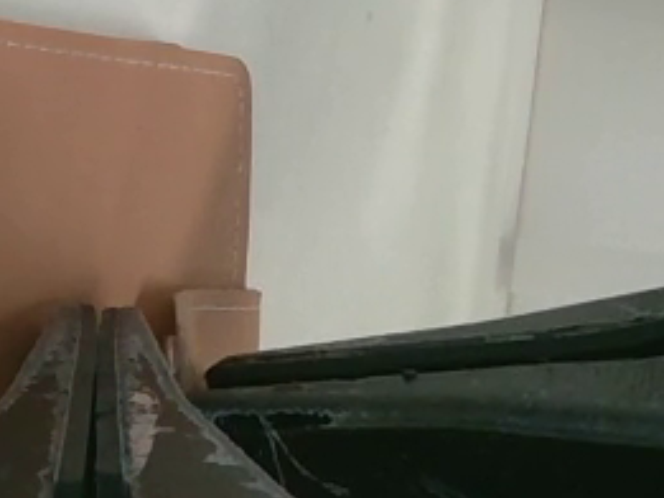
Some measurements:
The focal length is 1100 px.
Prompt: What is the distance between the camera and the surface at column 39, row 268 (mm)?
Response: 141 mm

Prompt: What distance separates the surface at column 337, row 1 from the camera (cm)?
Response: 22.5 cm

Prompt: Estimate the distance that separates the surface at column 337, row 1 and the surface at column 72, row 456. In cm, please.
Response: 15.0 cm

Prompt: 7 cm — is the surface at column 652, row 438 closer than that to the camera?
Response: no

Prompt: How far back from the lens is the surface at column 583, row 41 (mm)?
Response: 304 mm

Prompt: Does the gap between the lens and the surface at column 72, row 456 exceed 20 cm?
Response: no

